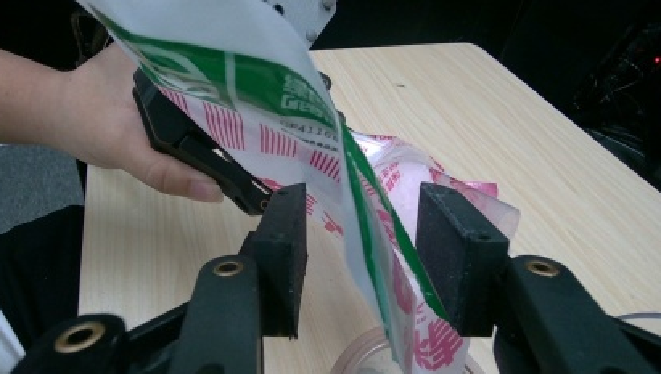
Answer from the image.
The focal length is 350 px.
**Hey, which is nearer the camera, the spot at (111, 246) or the spot at (656, 243)? Answer in a sentence.**
The spot at (111, 246) is the nearer one.

**Of the spot at (607, 132) and the spot at (455, 129), which sits deeper in the scene? Answer in a sentence.**
It's the spot at (607, 132).

**Need to know the nearer one: the spot at (147, 230) or the spot at (629, 161). Answer in a sentence.**
The closer one is the spot at (147, 230).

**how far is it the spot at (607, 132) to the spot at (455, 129)
Tell me briefly.**
Just about 1603 millimetres.

**I need to know: is the spot at (76, 288) over 100 millimetres from the camera? Write 1 for yes and 0 for no.**
1

